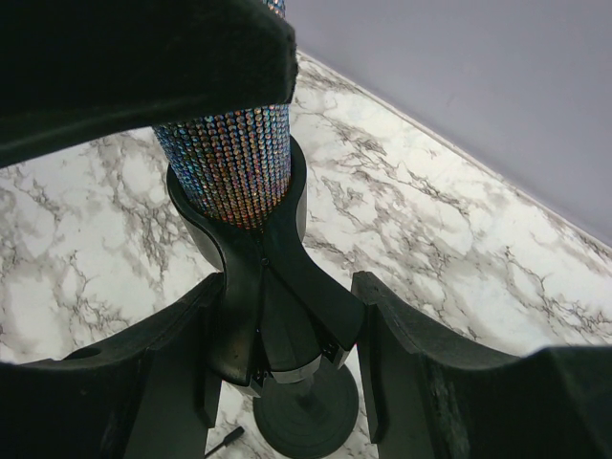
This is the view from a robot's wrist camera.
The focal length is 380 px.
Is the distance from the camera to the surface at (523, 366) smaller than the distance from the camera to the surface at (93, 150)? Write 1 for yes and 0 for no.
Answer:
1
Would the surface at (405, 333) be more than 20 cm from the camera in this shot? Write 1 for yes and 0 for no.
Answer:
0
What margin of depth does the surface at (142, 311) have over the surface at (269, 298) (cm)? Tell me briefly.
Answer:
Relative to the surface at (269, 298), the surface at (142, 311) is further back by 34.2 cm.
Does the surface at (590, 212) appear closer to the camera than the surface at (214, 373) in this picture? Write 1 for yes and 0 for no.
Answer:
0
